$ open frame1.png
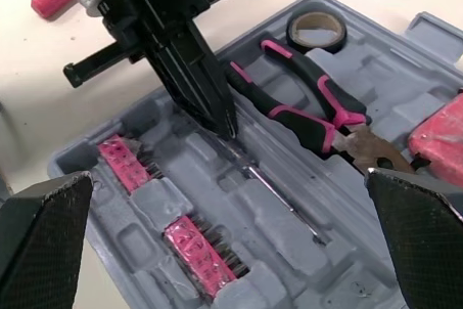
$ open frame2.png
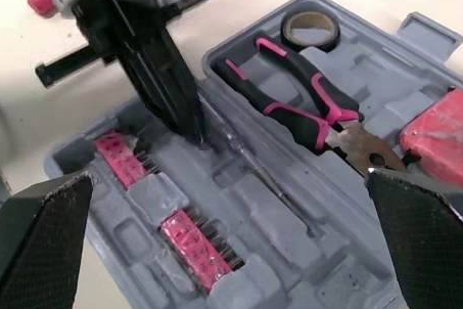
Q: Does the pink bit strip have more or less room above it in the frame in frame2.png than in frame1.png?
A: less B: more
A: A
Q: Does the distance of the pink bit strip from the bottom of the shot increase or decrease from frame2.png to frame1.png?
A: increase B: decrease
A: B
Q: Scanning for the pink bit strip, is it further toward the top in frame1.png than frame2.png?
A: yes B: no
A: B
